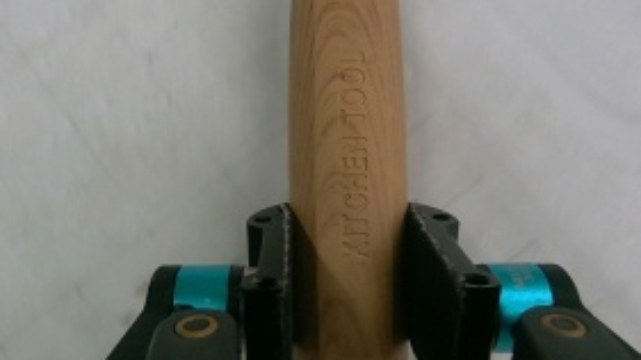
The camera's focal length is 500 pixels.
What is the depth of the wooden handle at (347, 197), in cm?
8.5
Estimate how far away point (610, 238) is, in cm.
11.6
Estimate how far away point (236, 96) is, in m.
0.125
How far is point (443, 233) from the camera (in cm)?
7.8
